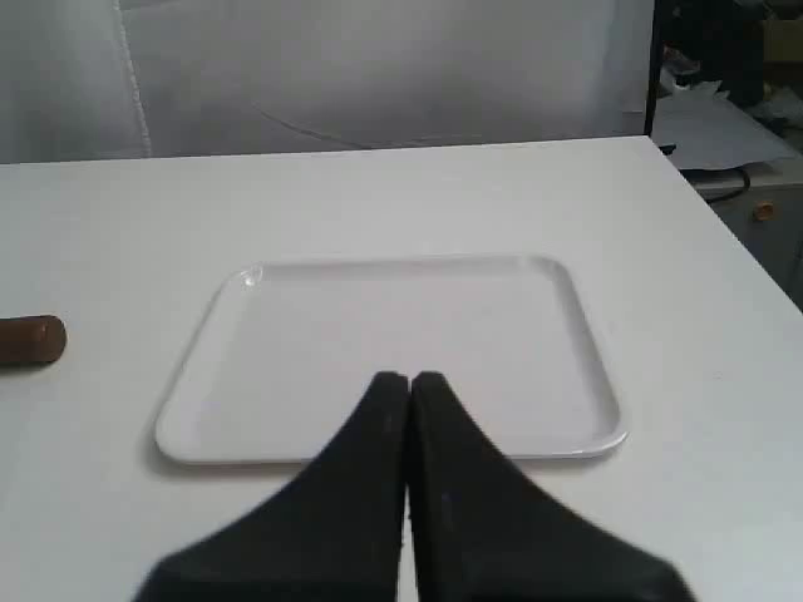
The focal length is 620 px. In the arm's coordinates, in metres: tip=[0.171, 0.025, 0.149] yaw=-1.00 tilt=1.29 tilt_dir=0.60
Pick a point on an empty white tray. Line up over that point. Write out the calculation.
Empty white tray: pixel (392, 356)
Where the gripper would land: below the picture
Gap right in the picture ≈ -0.015 m
Gap up in the picture ≈ 0.215 m
Picture right, in the arm's axes = (cos(yaw), sin(yaw)) = (cos(-1.00), sin(-1.00)) = (0.540, -0.841)
Picture up, in the arm's axes = (-sin(yaw), cos(yaw)) = (0.841, 0.540)
Move = gap right × picture right + gap up × picture up = -0.015 × (0.540, -0.841) + 0.215 × (0.841, 0.540) = (0.173, 0.129) m
Target = tip + move = (0.171, 0.025) + (0.173, 0.129) = (0.344, 0.154) m
Length of the move = √(0.173² + 0.129²) = 0.216 m
Lined up to begin with (within 0.02 m)? 0.216 ≥ 0.02, so no
